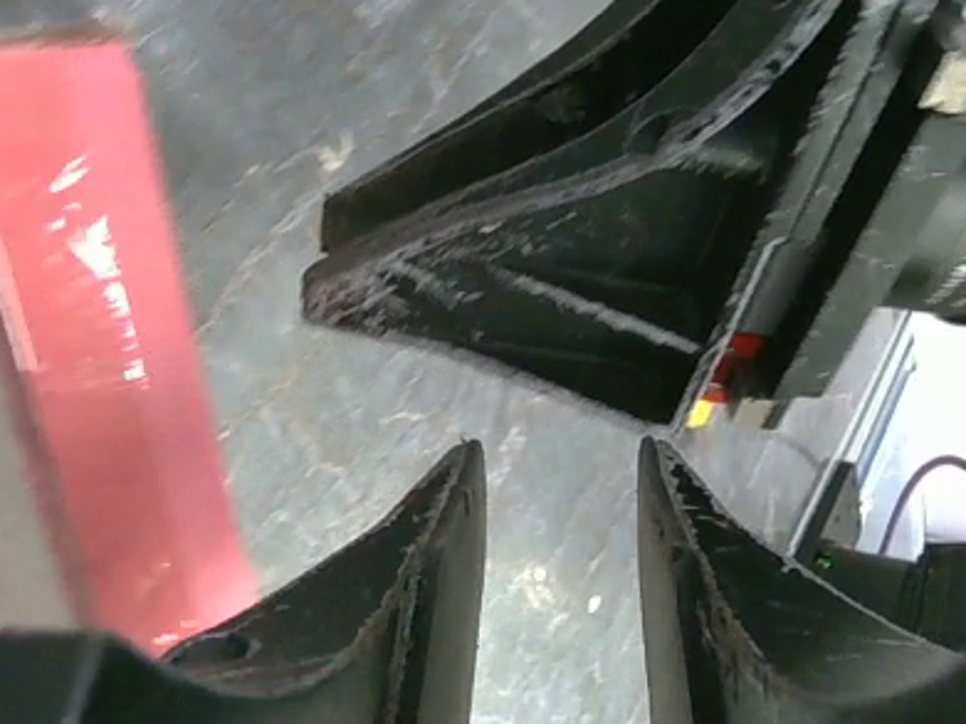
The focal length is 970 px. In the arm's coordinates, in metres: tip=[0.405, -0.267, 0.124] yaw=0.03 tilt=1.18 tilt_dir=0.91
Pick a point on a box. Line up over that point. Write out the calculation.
Box: pixel (38, 332)
Where the gripper would land: (119, 404)
Error right in the picture ≈ -0.063 m
Error up in the picture ≈ 0.023 m
Picture right, in the arm's axes = (cos(yaw), sin(yaw)) = (cos(0.03), sin(0.03)) = (1.000, 0.030)
Picture up, in the arm's axes = (-sin(yaw), cos(yaw)) = (-0.030, 1.000)
Move = error right * picture right + error up * picture up = -0.063 * (1.000, 0.030) + 0.023 * (-0.030, 1.000) = (-0.064, 0.021) m
Goal = tip + move = (0.405, -0.267) + (-0.064, 0.021) = (0.341, -0.246) m
Length of the move = sqrt((-0.064)^2 + 0.021^2) = 0.067 m
Lined up already (within 0.02 m)? 0.067 >= 0.02, so no
